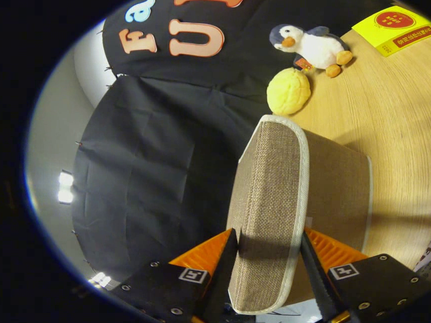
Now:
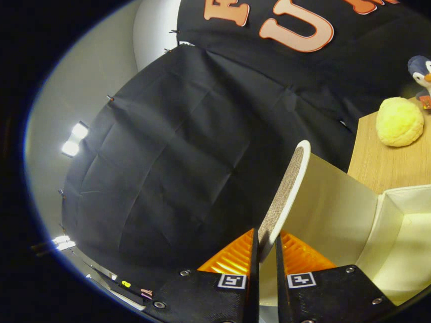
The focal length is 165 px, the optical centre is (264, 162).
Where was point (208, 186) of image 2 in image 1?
[174, 189]
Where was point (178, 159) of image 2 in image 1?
[145, 174]
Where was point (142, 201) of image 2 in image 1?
[131, 216]
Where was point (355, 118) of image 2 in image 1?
hidden
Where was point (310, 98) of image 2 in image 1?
[234, 91]
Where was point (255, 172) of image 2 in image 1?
[206, 167]
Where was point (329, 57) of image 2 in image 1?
[232, 52]
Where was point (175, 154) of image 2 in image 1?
[141, 171]
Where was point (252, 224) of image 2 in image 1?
[220, 212]
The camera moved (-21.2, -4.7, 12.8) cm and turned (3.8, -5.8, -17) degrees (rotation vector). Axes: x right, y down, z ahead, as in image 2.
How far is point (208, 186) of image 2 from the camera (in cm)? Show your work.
Same point in image 1: (174, 189)
Lens distortion: too large to triangulate
Depth by eye ≈ 80.3 cm
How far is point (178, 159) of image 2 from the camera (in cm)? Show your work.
Same point in image 1: (145, 174)
Lens distortion: too large to triangulate
Depth by eye ≈ 77.4 cm
